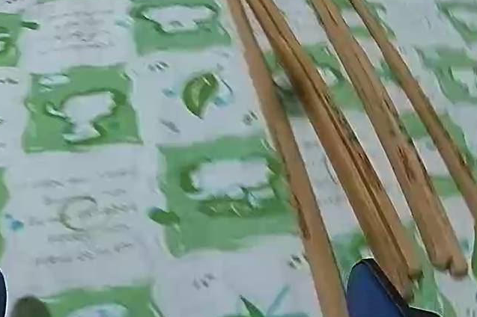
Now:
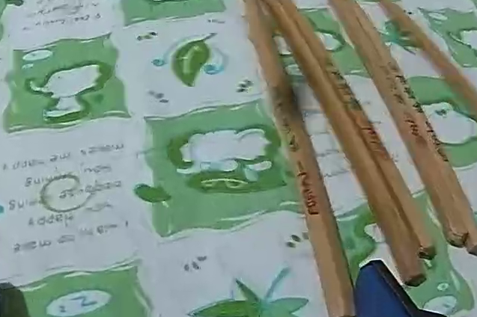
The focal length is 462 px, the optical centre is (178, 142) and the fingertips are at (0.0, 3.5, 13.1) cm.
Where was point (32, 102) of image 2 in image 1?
[50, 125]
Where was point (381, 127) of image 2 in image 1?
[375, 160]
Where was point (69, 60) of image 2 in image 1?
[84, 86]
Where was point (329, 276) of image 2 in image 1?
[325, 293]
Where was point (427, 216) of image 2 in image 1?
[416, 242]
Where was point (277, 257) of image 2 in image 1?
[278, 277]
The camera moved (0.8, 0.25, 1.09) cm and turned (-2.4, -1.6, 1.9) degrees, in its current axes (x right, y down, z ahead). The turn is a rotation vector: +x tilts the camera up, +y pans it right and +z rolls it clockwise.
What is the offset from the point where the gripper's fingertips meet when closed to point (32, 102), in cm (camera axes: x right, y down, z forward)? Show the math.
Match in image 1: (50, 125)
Lens distortion: small
Corrected for the turn = (50, 125) rotated by (2.4, 1.6, -1.9) degrees = (63, 110)
Parallax in x = 63 - 32 = 31 px
Pixels from centre = 63 - 178 = -115 px
Depth = (focal length * move right - pixels from centre * move ahead) / parallax = (462 * 0.8 - (-115) * 1.09) / 31 = (369.6 - (-125.35)) / 31 = 494.95 / 31 = 16.0 cm
Right of the camera ≈ -5.3 cm
Down from the camera ≈ -1.4 cm
From the fingertips = (right, down, depth) - fingertips = (-5.3, -1.4, 16.0) - (0.0, 3.5, 13.1) = (-5.3, -4.9, 2.9) cm
Between the fingers? no
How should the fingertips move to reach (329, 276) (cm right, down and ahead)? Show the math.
Match in image 1: (325, 293)
Lens distortion: too large to triangulate
Depth ≈ 11.8 cm
Right of the camera ≈ 4.1 cm
Down from the camera ≈ 3.7 cm
From the fingertips = (right, down, depth) - fingertips = (4.1, 3.7, 11.8) - (0.0, 3.5, 13.1) = (4.1, 0.2, -1.3) cm
Between the fingers? maybe
